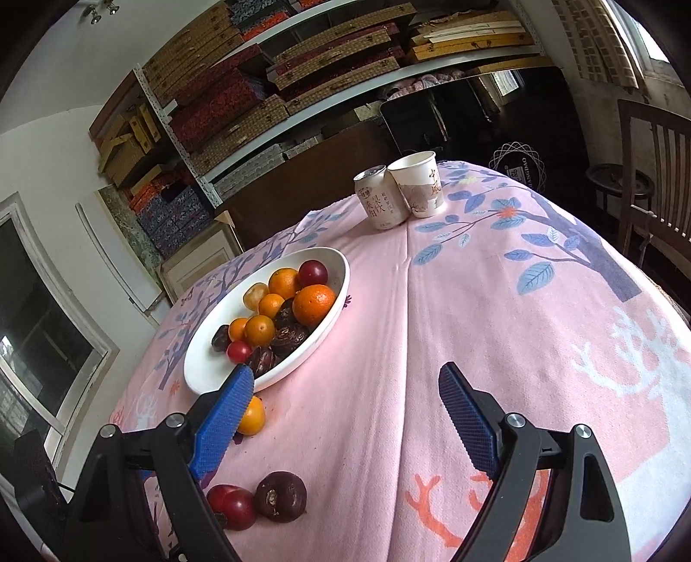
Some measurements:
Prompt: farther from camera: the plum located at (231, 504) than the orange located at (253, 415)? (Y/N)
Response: N

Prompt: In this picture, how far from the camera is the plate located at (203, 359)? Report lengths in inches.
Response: 12.7 in

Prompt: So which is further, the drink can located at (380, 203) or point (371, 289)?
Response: the drink can located at (380, 203)

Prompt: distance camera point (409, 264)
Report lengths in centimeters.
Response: 29.8 cm

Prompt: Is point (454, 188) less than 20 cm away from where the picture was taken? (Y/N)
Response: N

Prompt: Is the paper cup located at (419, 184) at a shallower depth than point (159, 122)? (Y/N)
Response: Y

